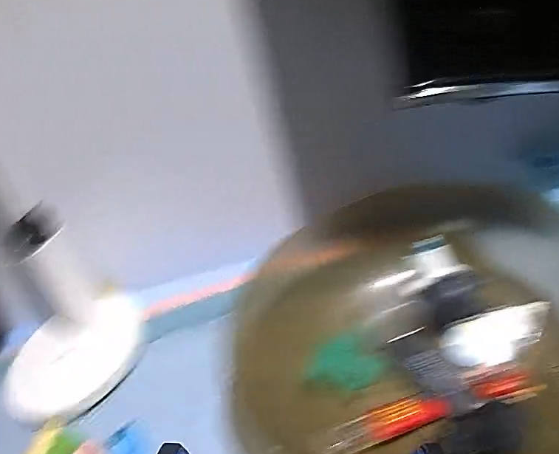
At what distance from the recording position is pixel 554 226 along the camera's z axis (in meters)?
0.309

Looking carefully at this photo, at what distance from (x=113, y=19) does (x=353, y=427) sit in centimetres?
37.9

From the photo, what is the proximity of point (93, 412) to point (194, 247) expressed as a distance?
20.0cm

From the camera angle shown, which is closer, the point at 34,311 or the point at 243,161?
the point at 243,161

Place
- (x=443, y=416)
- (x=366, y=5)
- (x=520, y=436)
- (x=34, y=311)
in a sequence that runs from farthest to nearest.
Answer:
1. (x=34, y=311)
2. (x=366, y=5)
3. (x=443, y=416)
4. (x=520, y=436)

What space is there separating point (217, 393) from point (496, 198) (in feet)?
0.891

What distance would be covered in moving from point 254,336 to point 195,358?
94 millimetres

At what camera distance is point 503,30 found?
27.4 cm

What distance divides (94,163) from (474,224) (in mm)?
350

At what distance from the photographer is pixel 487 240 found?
1.150ft

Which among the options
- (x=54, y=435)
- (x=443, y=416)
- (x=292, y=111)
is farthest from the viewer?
(x=292, y=111)

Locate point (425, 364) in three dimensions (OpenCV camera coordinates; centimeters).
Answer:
(10.3, 9.4, 29.7)

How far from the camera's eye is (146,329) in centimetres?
41.4

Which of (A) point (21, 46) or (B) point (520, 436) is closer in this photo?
(B) point (520, 436)

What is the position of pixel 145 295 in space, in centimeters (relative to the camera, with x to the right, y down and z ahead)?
(-14.6, 7.1, 47.7)

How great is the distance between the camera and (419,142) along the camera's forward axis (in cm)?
43.4

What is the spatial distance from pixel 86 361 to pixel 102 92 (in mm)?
247

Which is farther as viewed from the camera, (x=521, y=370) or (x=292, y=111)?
(x=292, y=111)

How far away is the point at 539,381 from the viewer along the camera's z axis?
265 mm

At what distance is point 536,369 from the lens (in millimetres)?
273

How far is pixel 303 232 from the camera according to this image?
1.169ft

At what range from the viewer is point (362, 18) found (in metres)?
0.372

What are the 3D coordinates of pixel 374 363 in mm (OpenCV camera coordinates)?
(69, 97, 311)
